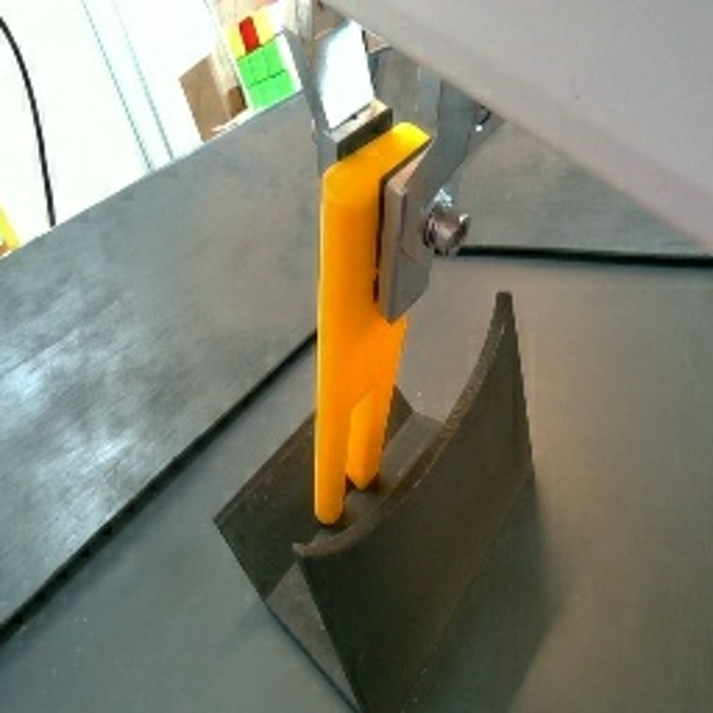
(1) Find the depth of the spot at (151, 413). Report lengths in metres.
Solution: ~0.335 m
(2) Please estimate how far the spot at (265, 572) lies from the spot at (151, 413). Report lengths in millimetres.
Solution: ~169 mm
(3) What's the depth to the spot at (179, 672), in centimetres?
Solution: ~20.9 cm
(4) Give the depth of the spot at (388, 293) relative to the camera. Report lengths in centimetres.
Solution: ~14.2 cm
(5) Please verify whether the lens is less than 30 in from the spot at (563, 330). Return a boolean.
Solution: true
